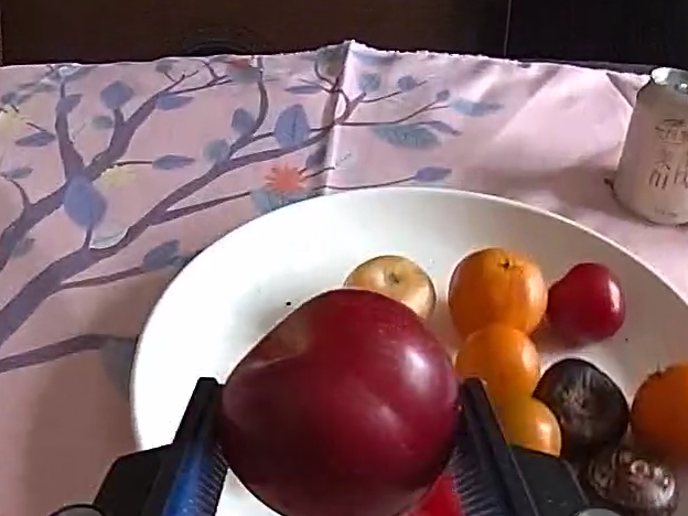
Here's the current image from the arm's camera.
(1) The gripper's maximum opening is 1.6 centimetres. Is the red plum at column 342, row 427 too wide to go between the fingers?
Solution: Yep
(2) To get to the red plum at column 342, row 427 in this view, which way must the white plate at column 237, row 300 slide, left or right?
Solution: Right
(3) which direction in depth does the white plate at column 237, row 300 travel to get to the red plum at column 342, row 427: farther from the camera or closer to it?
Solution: Closer
